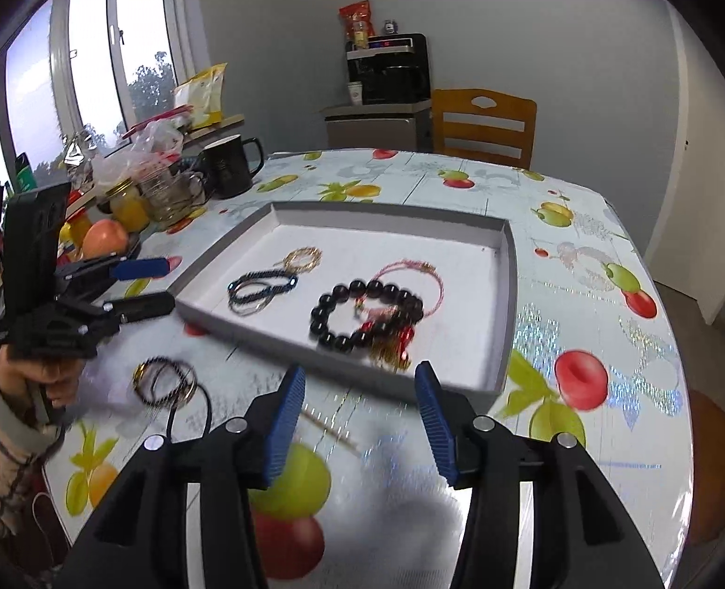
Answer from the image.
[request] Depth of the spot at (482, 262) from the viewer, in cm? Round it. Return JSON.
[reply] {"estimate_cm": 26}
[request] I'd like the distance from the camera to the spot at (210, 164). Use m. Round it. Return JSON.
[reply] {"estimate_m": 0.46}
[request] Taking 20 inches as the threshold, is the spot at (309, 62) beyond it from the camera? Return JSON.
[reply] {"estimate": true}
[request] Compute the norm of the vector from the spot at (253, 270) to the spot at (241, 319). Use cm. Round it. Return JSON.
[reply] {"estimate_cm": 7}
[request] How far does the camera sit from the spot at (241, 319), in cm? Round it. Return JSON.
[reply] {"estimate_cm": 24}
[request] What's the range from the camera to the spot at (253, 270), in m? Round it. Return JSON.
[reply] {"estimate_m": 0.30}
